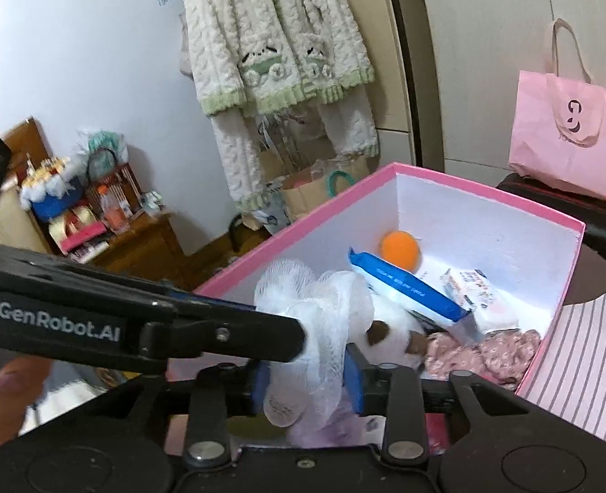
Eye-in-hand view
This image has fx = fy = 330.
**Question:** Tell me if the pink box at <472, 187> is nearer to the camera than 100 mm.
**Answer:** No

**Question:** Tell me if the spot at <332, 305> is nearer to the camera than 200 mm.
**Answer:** Yes

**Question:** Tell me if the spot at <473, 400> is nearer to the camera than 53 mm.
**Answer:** No

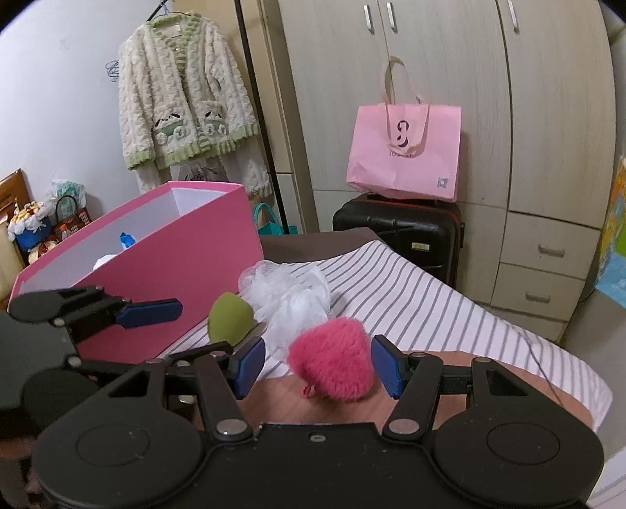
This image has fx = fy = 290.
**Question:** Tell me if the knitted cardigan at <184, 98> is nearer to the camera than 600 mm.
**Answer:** No

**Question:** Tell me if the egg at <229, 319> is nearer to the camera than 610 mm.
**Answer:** Yes

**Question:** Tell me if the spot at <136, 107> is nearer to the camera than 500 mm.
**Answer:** No

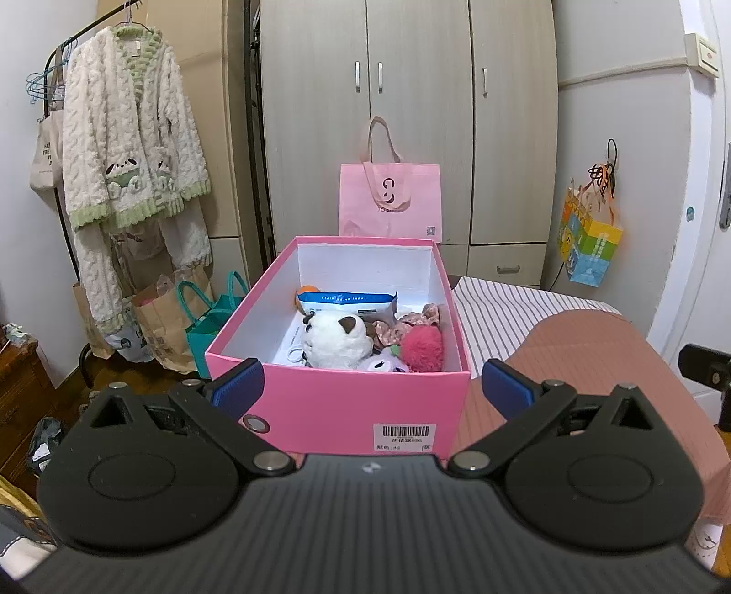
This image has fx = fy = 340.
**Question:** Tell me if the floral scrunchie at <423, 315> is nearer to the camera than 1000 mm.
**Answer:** Yes

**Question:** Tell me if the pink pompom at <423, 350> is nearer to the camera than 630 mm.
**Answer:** Yes

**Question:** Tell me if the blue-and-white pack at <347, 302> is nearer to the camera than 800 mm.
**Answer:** Yes

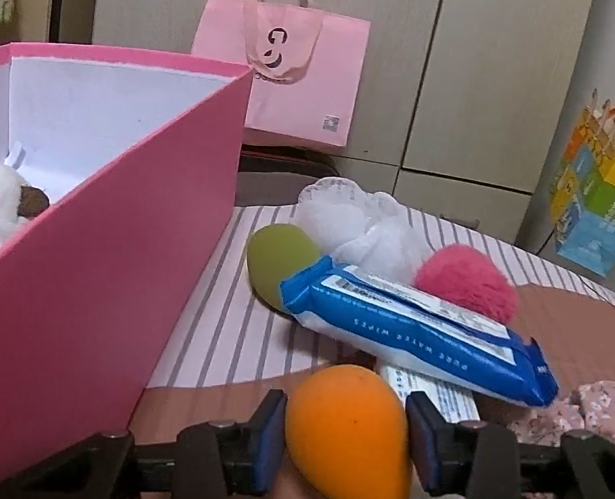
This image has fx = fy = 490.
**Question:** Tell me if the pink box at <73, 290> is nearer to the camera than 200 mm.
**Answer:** Yes

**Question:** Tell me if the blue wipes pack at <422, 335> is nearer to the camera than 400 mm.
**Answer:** Yes

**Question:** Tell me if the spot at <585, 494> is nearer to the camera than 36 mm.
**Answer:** No

